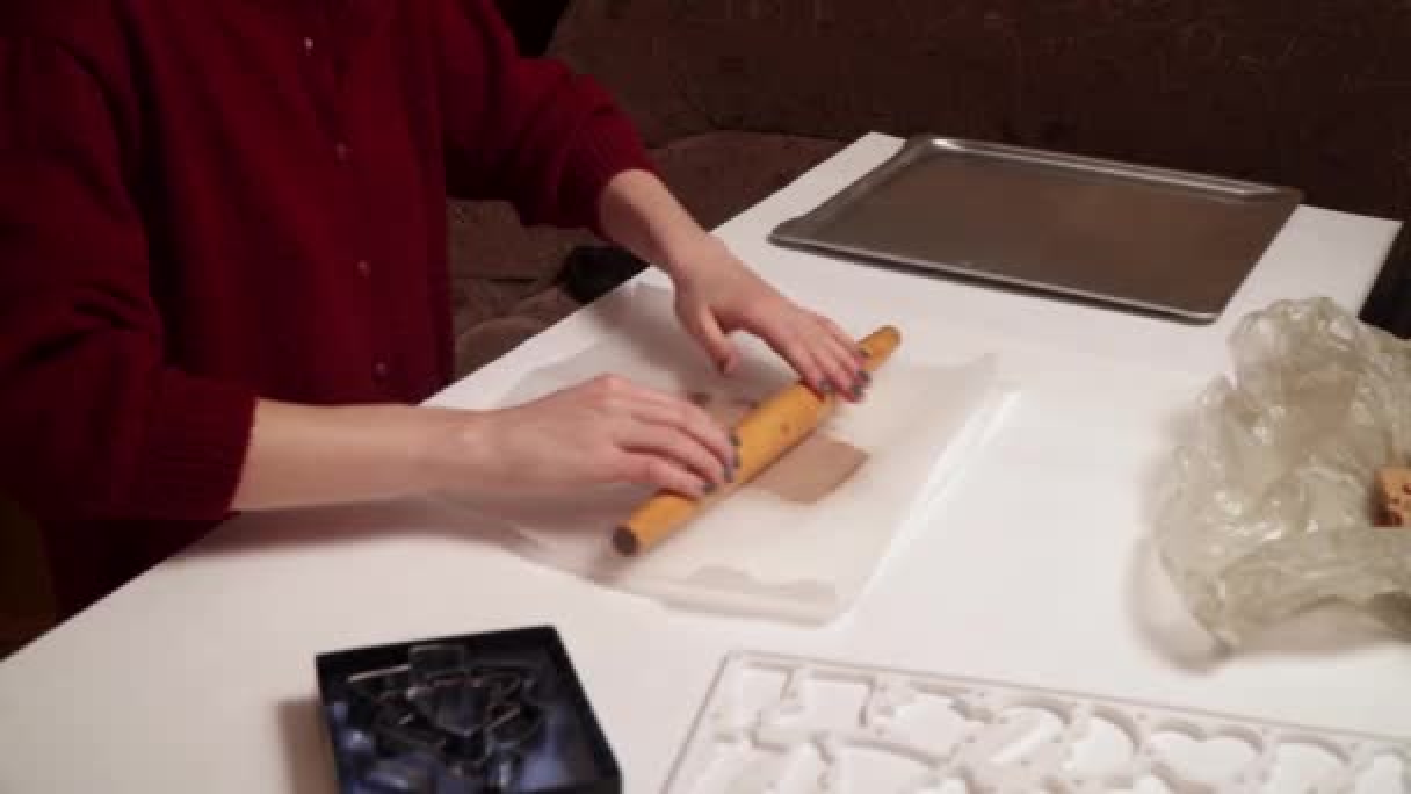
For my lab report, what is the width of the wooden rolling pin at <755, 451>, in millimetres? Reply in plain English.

The breadth of the wooden rolling pin at <755, 451> is about 30 mm.

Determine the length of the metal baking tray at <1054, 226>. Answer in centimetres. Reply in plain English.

In the real world, the longest dimension of the metal baking tray at <1054, 226> is about 38.7 cm.

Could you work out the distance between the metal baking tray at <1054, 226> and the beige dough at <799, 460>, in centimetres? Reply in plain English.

Between the metal baking tray at <1054, 226> and the beige dough at <799, 460>, the distance is 49.2 cm.

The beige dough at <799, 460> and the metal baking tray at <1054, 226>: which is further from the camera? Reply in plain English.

Of the beige dough at <799, 460> and the metal baking tray at <1054, 226>, the one farther from the camera is the metal baking tray.

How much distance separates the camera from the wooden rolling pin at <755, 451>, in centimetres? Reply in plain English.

Along the camera's viewing axis, the wooden rolling pin at <755, 451> is 121.4 cm out.

